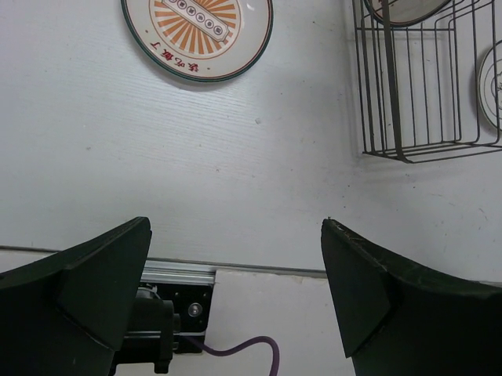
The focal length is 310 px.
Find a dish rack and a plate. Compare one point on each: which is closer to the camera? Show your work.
Dish rack: pixel (422, 115), depth ≈ 54.6 cm
Plate: pixel (201, 39), depth ≈ 41.8 cm
Comparison: 41.8 < 54.6
Closer: plate
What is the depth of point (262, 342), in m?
0.475
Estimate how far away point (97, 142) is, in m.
0.393
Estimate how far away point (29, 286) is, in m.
0.069
